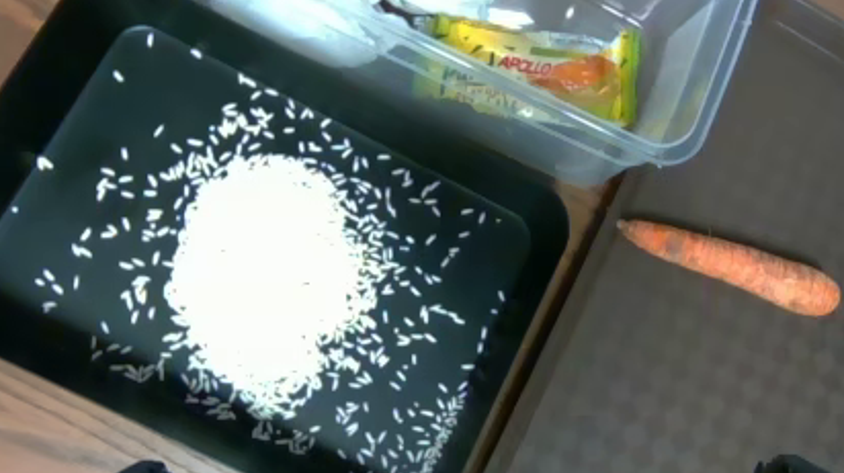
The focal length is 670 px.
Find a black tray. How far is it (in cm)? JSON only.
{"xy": [136, 64], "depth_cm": 35.2}
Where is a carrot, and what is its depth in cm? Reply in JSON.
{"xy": [787, 281], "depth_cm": 38.1}
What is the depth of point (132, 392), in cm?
32.8
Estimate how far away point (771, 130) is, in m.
0.411
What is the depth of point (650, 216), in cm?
38.9
